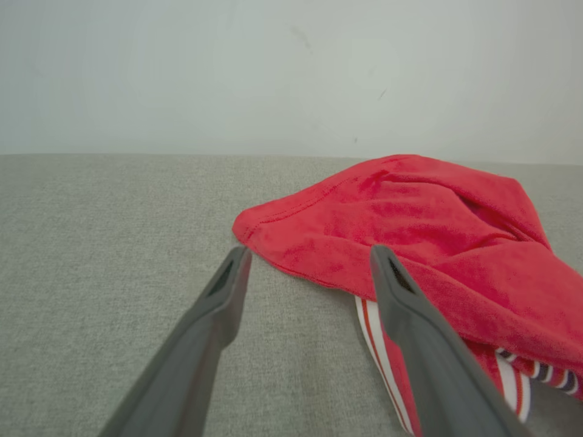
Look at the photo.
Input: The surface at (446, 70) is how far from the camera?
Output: 0.553 meters
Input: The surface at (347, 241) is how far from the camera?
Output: 0.198 meters
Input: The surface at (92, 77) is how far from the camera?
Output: 0.492 meters
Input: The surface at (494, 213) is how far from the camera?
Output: 0.200 meters
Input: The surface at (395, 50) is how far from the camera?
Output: 0.521 meters
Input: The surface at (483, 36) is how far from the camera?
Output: 0.517 meters
